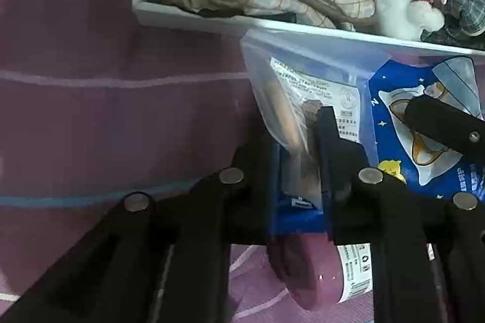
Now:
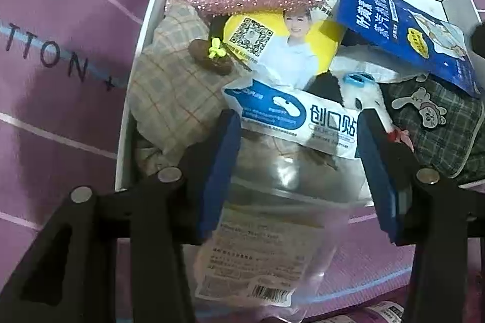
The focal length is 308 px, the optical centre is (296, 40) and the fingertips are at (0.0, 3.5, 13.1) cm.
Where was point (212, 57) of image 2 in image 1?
out of view
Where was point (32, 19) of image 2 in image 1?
out of view
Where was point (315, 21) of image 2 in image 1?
out of view
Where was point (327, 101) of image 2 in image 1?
out of view
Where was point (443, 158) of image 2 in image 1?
[472, 10]
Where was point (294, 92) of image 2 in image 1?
out of view
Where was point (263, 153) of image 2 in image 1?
out of view
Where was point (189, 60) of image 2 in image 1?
out of view
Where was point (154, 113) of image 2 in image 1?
out of view
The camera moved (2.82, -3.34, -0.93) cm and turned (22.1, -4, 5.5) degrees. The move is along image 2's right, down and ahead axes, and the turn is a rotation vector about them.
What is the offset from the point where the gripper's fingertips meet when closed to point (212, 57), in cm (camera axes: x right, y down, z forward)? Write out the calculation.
In image 1: out of view, so can't triangulate
Depth ≈ 13.8 cm
Right of the camera = (x - centre x) * depth / focal length = (212 - 296) * 13.8 / 308 = -3.8 cm
Down from the camera = (y - centre y) * depth / focal length = (57 - 40) * 13.8 / 308 = 0.8 cm
Offset = (right, down, depth) - fingertips = (-3.8, 0.8, 13.8) - (0.0, 3.5, 13.1) = (-3.8, -2.7, 0.7) cm
Would closing now pinch that exact spot? no
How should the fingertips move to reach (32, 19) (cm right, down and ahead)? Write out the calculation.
In image 1: out of view, so can't triangulate
Depth ≈ 11.5 cm
Right of the camera ≈ -13.6 cm
Down from the camera ≈ -1.1 cm
Offset = (right, down, depth) - fingertips = (-13.6, -1.1, 11.5) - (0.0, 3.5, 13.1) = (-13.6, -4.6, -1.6) cm
Would closing now pinch that exact spot? no
